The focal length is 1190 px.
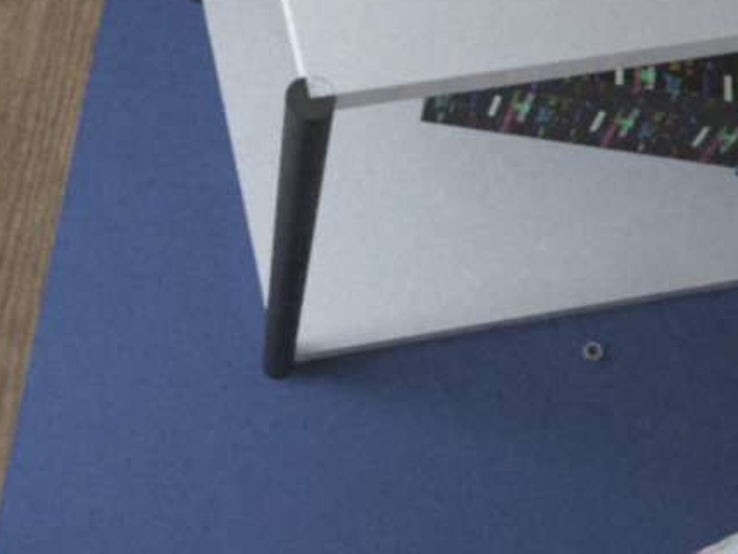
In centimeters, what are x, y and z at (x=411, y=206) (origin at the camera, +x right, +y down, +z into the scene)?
(2.4, -4.1, 69.6)

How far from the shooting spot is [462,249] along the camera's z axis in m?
0.689

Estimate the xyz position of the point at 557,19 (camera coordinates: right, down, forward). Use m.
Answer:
(0.067, -0.091, 0.428)

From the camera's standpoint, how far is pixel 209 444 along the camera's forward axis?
0.638 metres

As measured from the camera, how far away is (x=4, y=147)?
4.716 feet

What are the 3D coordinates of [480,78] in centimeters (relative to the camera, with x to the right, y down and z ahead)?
(3.9, -6.9, 41.9)

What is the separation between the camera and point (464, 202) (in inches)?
27.59

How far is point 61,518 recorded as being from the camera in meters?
0.613

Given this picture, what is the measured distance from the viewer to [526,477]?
651mm

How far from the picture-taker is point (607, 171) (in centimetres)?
72.0

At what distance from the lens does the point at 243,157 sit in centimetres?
69.6

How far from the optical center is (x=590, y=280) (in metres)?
0.690
